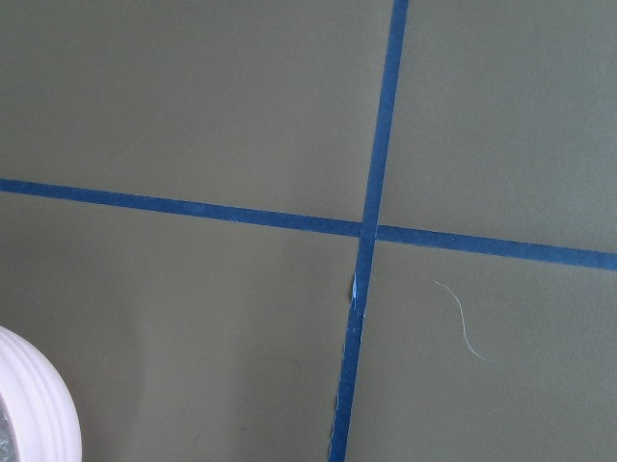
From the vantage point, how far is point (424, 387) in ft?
0.905

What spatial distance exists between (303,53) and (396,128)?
0.286 feet

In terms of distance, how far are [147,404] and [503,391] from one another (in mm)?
232

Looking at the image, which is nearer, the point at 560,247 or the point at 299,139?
the point at 560,247

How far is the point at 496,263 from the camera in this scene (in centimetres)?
27.7

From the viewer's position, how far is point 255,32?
32.5cm

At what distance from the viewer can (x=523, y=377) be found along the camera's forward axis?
0.876 feet

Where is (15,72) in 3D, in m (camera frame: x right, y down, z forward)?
(-0.237, -0.127, 0.359)

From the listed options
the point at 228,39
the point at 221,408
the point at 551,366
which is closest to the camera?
the point at 551,366

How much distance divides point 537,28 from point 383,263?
18.4cm

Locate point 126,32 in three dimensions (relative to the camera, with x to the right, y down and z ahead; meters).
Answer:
(-0.142, -0.153, 0.345)

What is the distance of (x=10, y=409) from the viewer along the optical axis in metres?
0.216

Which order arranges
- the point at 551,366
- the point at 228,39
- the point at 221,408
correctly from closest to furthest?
the point at 551,366, the point at 221,408, the point at 228,39

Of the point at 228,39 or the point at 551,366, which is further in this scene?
the point at 228,39

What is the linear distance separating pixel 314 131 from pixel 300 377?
0.166 m

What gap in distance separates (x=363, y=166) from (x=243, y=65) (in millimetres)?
117

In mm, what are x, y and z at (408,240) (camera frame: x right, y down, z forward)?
(64, 7, 288)

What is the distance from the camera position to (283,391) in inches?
11.42

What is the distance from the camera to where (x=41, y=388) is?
9.72 inches

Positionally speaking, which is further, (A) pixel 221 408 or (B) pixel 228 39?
(B) pixel 228 39

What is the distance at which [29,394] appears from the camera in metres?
0.234

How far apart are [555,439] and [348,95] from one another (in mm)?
250

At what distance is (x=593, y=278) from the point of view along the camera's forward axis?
0.267 m
